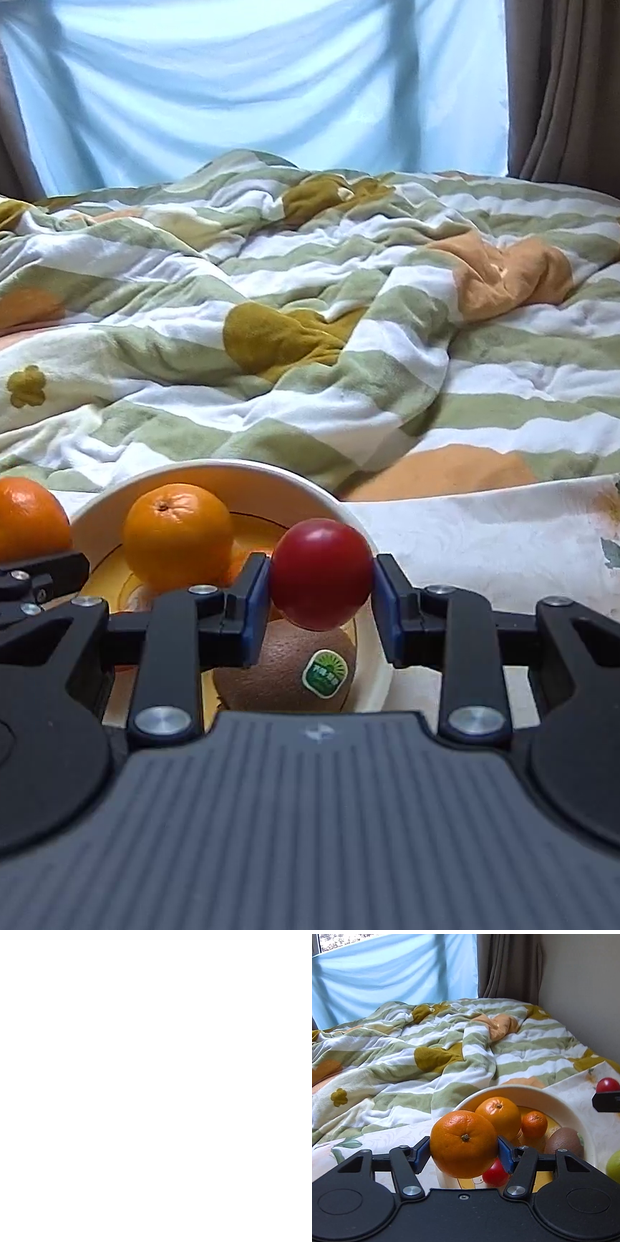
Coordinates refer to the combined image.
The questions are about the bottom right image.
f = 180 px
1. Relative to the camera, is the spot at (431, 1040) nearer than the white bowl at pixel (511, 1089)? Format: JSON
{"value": false}
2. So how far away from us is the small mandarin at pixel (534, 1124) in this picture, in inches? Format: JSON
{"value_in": 8}
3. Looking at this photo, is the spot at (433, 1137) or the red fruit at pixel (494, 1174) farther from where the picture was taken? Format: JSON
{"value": "red fruit at pixel (494, 1174)"}
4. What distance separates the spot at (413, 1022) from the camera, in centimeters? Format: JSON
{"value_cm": 85}
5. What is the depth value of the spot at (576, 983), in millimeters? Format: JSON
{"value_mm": 723}
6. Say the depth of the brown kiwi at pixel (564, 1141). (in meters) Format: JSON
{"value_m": 0.17}
